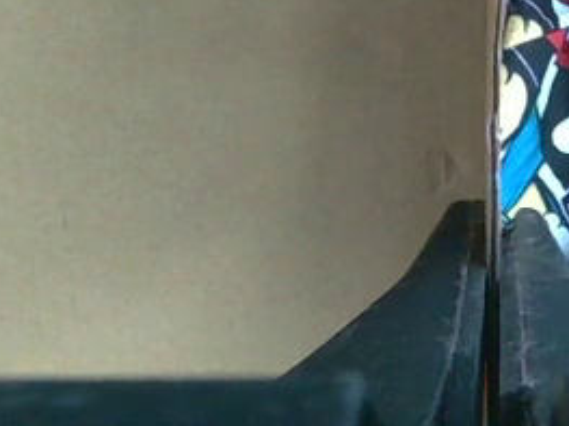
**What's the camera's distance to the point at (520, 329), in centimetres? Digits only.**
9.1

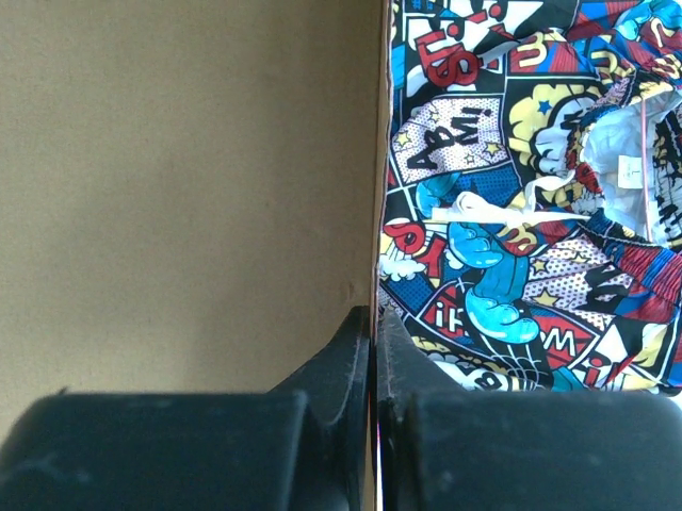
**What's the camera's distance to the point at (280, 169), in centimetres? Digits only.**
16.1

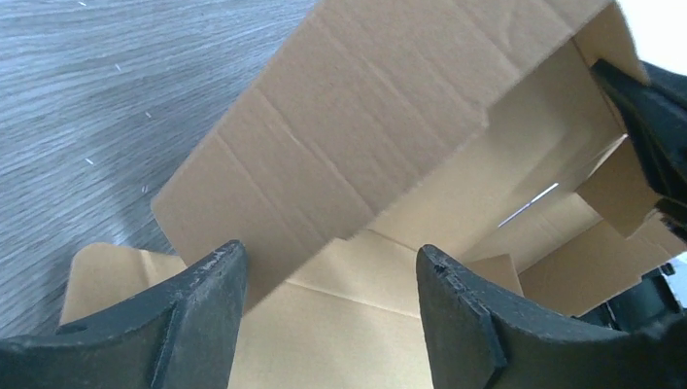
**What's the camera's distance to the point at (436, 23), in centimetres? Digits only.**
12.1

